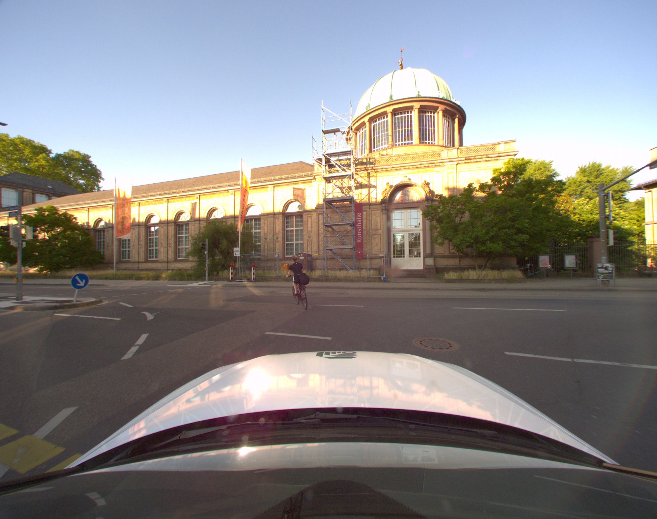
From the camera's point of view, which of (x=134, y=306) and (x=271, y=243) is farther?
(x=271, y=243)

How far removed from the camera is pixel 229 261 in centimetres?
2187

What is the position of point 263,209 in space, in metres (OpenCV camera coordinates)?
(-7.39, -5.05, 25.96)

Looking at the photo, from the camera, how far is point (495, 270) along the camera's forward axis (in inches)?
752

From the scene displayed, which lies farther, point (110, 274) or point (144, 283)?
point (110, 274)

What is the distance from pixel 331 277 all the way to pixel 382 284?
420cm

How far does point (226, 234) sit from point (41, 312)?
542 inches

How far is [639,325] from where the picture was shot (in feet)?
17.9

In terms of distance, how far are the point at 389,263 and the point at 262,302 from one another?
13421 mm

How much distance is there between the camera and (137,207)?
31414 mm

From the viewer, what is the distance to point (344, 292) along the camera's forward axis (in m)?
13.2

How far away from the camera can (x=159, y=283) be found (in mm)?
20298

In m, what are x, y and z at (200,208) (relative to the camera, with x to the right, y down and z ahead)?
(-15.32, -5.71, 28.50)

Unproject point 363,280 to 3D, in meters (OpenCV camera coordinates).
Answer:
(2.14, 1.58, 17.65)

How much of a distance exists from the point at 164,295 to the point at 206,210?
60.5ft

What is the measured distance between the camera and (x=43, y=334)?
531 cm

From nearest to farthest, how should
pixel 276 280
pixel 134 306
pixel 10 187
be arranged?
1. pixel 134 306
2. pixel 276 280
3. pixel 10 187

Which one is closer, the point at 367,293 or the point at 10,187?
the point at 367,293

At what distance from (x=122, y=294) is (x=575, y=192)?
192ft

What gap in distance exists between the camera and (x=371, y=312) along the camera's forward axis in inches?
284

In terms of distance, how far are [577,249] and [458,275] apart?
11759 mm

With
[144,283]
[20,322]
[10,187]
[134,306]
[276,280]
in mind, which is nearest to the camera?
[20,322]

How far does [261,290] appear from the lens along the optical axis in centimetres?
1448
